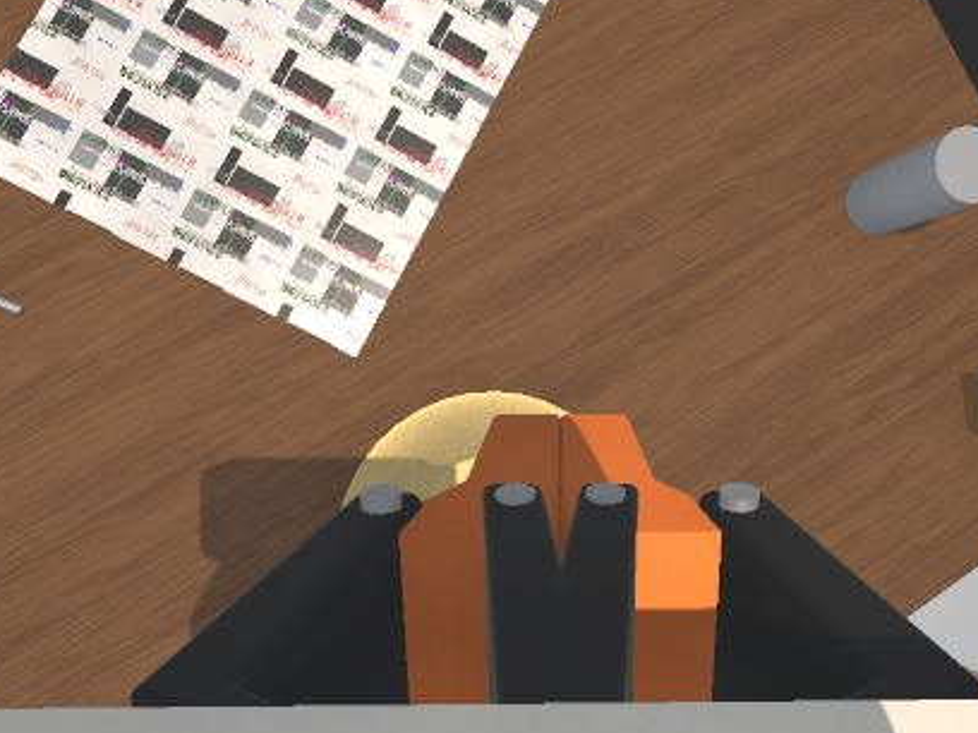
With depth held fixed, what translation aligns the gripper with the cylinder? A rough figure will do. Write numbers in words.

right eighteen centimetres, then up one centimetre

With 63 centimetres more along my pointing direction, would I still be short of the sheet of paper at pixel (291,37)? Reply YES or NO.

NO

How far away along the pointing direction is the cylinder from the gripper fingertips? A rough figure will do. Write numbers in words.

thirty-two centimetres

Ignoring left-right and up-down, how far ahead of the fingers along the tool axis is the spot at pixel (451,470)? A rough figure will do. Write numbers in words.

thirty-one centimetres

From the camera's perspective on the wrist, up or down to point at the sheet of paper?

up

To center the gripper's aim on the spot at pixel (487,51), which vertical direction in the camera picture?

up

What's the left/right, up/down, in/out move that gets the jaws onto the spot at pixel (8,537)? A rough figure will do. Write numbers in words.

left twenty-six centimetres, then down fifteen centimetres, then forward twenty-seven centimetres

Which way, and how far, should the hand shift sideways to be centered on the sheet of paper? A rough figure will do. Write numbers in words.

left fourteen centimetres

